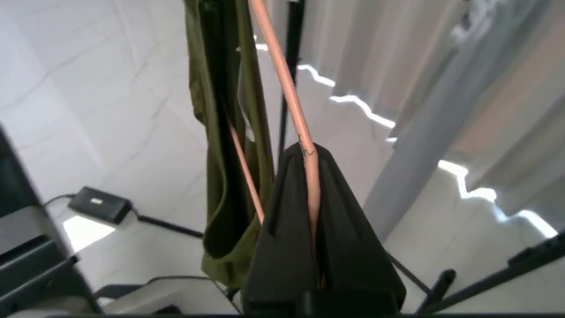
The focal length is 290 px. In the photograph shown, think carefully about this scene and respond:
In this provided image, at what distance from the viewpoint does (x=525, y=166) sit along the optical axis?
1081mm

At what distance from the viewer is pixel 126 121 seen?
142.7 cm

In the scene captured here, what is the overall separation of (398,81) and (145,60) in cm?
149.3

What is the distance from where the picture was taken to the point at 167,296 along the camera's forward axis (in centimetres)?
71.7

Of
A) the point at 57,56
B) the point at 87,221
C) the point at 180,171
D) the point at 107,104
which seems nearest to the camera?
the point at 87,221

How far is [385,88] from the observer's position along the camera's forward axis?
1.42 metres

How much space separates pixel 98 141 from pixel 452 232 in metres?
1.61

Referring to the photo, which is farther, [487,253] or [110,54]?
[110,54]

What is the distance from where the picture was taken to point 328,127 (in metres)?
1.51

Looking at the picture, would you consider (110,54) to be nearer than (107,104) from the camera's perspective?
No

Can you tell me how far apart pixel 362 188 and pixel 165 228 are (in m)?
0.83

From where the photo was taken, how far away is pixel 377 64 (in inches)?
54.95

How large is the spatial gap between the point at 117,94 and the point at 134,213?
78.4 cm

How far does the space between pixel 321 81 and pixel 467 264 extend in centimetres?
119.3

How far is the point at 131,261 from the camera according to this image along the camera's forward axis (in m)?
1.00

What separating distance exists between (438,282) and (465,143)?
63.3cm

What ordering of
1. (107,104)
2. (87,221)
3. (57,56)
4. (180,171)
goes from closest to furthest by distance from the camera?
(87,221) < (180,171) < (107,104) < (57,56)

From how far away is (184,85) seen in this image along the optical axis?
163.9 centimetres

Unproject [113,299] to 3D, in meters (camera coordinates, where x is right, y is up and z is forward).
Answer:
(-0.433, -0.361, 0.721)

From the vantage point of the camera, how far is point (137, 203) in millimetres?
1144

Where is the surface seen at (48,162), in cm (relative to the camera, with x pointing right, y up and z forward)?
(-102.4, -2.0, 123.3)

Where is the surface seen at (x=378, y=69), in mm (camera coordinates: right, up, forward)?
(476, 440, 1403)

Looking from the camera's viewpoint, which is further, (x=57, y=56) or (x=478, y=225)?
(x=57, y=56)
